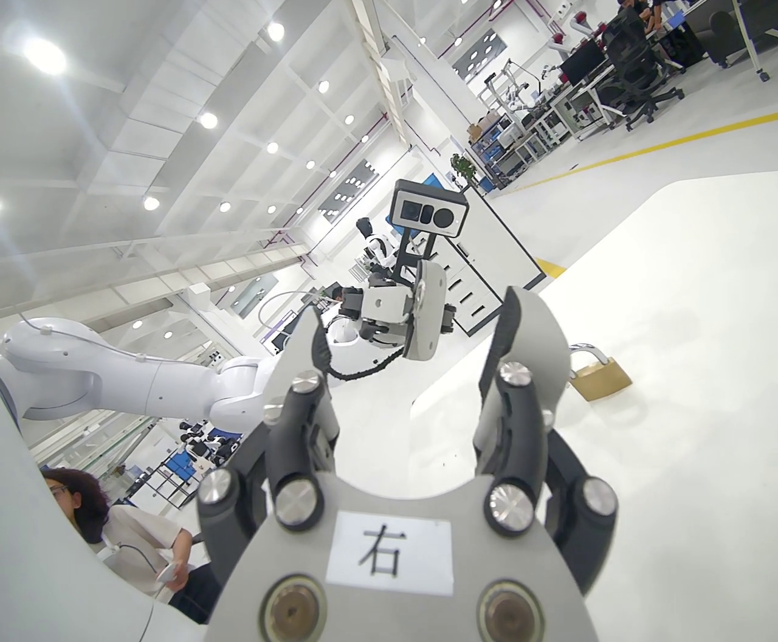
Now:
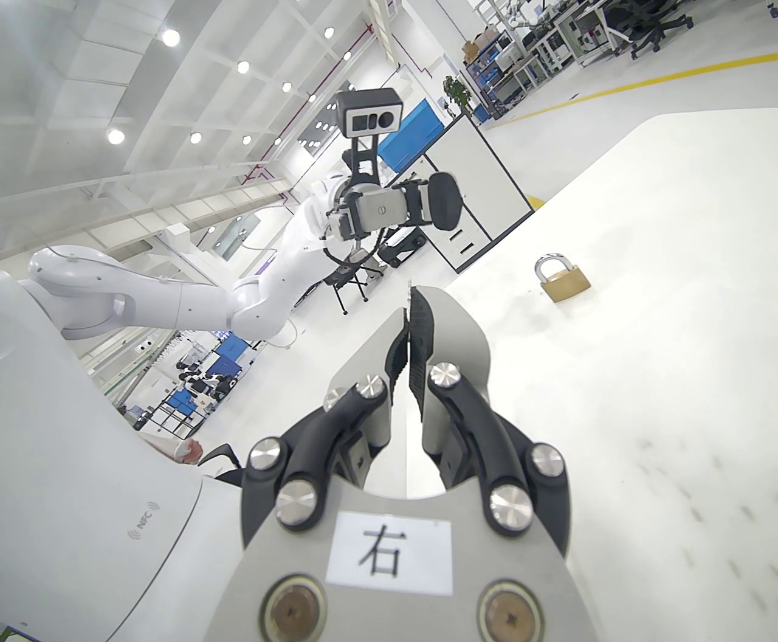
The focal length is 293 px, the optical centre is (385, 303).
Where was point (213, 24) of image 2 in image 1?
[246, 111]
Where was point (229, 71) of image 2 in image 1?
[259, 151]
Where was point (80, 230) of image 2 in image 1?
[106, 286]
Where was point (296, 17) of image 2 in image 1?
[321, 107]
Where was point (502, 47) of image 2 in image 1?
[503, 128]
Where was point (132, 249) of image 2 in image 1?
[154, 306]
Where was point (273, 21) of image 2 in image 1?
[300, 110]
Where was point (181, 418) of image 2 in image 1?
[178, 484]
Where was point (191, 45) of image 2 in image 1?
[227, 128]
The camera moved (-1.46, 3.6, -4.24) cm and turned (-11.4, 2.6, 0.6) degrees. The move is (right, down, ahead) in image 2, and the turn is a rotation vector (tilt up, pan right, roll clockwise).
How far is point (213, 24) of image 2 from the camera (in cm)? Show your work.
Same point in image 1: (246, 111)
Lens distortion: too large to triangulate
Depth ≈ 297.7 cm
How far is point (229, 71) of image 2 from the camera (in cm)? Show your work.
Same point in image 1: (259, 151)
Lens distortion: too large to triangulate
Depth ≈ 370.4 cm
